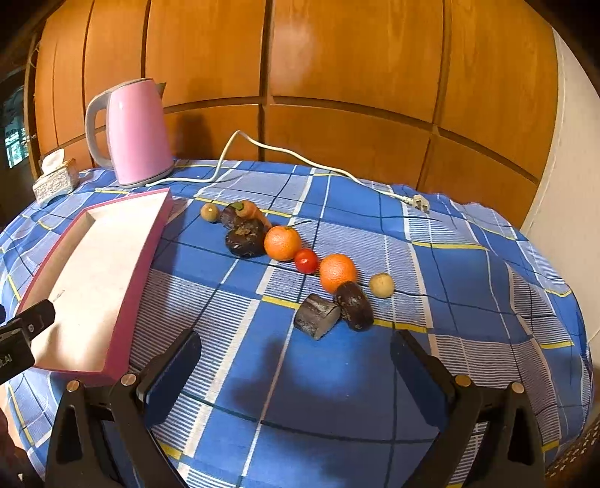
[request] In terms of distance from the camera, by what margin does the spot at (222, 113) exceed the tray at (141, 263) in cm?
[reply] 26 centimeters
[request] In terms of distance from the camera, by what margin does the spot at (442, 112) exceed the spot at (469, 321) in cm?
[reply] 14 centimeters
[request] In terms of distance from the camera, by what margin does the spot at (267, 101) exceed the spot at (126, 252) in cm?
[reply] 19 centimeters
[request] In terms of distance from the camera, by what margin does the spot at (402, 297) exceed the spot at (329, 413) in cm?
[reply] 9 centimeters
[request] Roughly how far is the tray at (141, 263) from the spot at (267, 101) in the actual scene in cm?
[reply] 44 centimeters
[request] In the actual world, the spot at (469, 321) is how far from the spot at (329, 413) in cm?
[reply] 19 centimeters
